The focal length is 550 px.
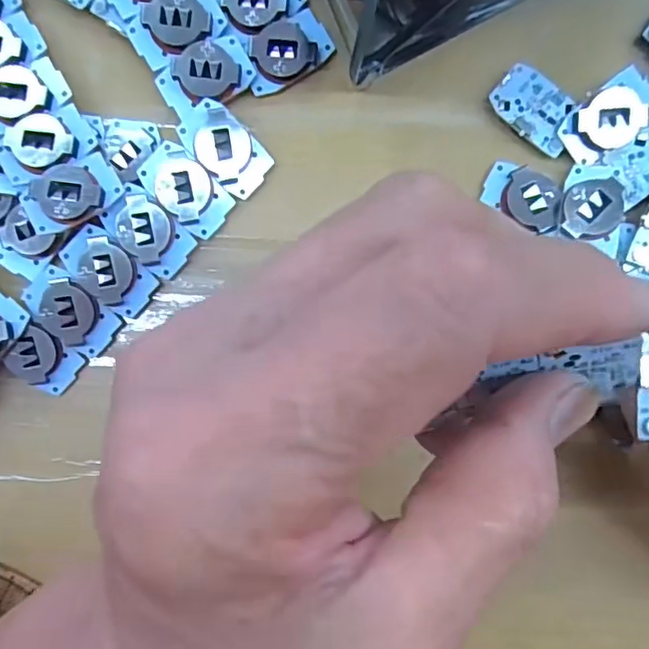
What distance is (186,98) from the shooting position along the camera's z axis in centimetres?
18.3

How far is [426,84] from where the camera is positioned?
0.627 feet

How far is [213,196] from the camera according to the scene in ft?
0.598

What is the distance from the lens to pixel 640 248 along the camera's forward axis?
17.8cm

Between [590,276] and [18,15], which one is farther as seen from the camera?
[18,15]

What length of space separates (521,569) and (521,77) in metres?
0.161

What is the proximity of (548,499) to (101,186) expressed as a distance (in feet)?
0.493

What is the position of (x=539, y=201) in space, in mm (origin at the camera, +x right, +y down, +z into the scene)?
(68, -38, 183)

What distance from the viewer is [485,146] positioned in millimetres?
188

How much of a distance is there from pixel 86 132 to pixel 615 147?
0.542 ft

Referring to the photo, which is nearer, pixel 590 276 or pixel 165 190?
pixel 590 276

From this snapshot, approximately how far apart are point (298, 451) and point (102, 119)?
15.8 centimetres

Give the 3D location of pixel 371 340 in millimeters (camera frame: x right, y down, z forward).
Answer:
(6, 2, 70)

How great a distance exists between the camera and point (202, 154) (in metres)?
0.178

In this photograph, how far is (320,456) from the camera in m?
0.070

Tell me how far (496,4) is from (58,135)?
5.73 inches

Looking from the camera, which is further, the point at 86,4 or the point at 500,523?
the point at 86,4

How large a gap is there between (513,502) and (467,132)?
0.436 feet

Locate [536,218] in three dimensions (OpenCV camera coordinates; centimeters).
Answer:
(6.7, -3.3, 18.2)

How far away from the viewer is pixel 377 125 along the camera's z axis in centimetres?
19.0

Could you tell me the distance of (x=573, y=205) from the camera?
0.583 feet
